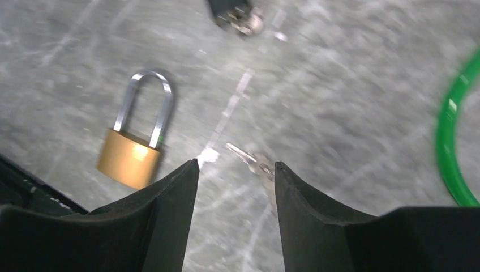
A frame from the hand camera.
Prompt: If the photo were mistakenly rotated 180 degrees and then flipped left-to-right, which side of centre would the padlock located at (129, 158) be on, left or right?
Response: Left.

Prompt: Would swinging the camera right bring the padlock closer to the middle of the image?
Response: No.

